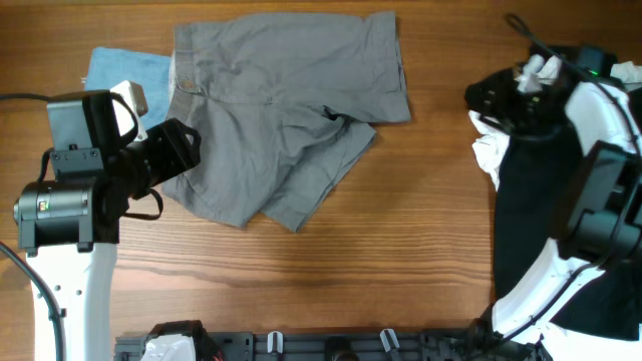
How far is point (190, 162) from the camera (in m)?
0.580
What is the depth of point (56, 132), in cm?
44.2
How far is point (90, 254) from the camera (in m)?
0.401
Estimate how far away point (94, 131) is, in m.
0.457
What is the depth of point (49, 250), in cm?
39.9
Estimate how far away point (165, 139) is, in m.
0.562
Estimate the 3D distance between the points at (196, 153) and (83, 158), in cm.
16.7
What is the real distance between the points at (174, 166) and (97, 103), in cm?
13.4
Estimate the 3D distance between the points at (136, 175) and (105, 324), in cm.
16.6
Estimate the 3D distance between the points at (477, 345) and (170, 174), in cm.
53.1
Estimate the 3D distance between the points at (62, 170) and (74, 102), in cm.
7.1
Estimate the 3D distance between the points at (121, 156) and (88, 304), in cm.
17.8
